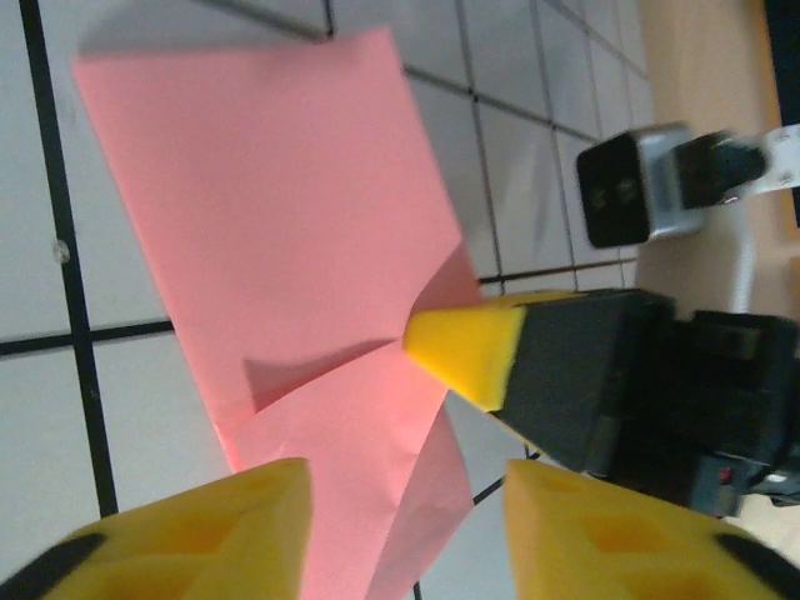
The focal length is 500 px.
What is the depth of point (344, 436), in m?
0.172
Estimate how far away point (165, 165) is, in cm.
13.6
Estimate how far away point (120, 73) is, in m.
0.130
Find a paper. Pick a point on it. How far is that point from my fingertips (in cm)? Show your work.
Where the fingertips would meet: pixel (405, 483), depth ≈ 9.4 cm
Paper: pixel (276, 174), depth ≈ 16.2 cm
Ahead = object depth − fingertip depth = 16.2 − 9.4 = 6.8 cm
Right of the fingertips ≈ -4.1 cm
Down from the fingertips ≈ -7.6 cm
Distance = √(ahead² + right² + down²) = √(6.8² + (-4.1)² + (-7.6)²) = 11.0 cm
